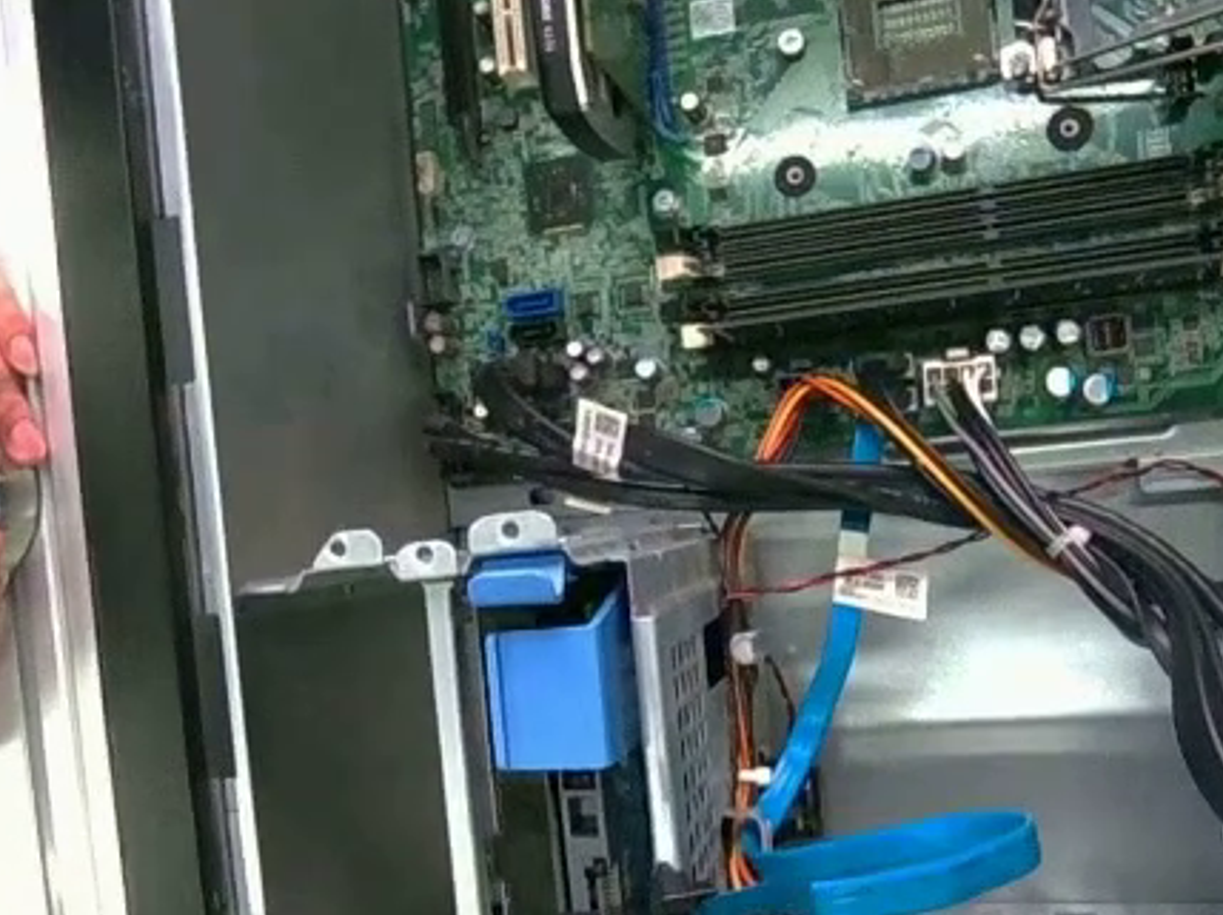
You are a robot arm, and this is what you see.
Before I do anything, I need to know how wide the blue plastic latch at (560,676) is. 2.8 centimeters
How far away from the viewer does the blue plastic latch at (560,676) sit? 20.8 centimeters
